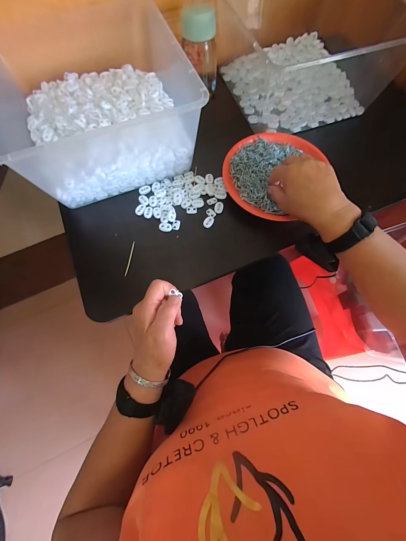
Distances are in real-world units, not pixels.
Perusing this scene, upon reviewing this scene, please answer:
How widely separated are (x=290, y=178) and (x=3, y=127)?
0.433 meters

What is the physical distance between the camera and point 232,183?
1.366ft

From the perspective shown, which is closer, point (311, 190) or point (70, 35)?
point (311, 190)

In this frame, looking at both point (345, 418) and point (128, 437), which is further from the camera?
point (128, 437)

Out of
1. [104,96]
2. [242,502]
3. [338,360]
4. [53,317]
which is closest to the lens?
[242,502]

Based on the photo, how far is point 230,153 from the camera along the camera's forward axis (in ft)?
1.410

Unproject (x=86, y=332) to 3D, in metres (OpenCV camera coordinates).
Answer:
(-0.589, 0.311, 1.150)

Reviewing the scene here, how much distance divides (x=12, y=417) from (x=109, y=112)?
4.124 feet

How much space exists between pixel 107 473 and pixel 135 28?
0.721m

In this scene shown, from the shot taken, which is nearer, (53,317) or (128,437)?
(128,437)

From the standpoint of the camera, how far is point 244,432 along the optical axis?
22.8cm

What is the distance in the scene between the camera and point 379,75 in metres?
0.447

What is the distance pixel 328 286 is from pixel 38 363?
3.977 ft

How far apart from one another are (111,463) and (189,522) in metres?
0.136

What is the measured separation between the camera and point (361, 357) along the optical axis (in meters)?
0.621

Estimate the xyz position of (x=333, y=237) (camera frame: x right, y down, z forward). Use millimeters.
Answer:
(181, -46, 314)

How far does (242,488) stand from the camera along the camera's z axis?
0.612 ft

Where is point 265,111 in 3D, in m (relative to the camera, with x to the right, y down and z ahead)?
(0.136, -0.344, 0.493)

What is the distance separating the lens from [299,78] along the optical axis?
0.518m

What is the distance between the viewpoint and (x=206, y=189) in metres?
0.424

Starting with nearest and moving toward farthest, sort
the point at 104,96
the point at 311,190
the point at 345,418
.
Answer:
the point at 345,418
the point at 311,190
the point at 104,96

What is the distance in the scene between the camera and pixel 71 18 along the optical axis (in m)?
0.407

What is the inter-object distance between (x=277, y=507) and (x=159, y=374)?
16.3 centimetres
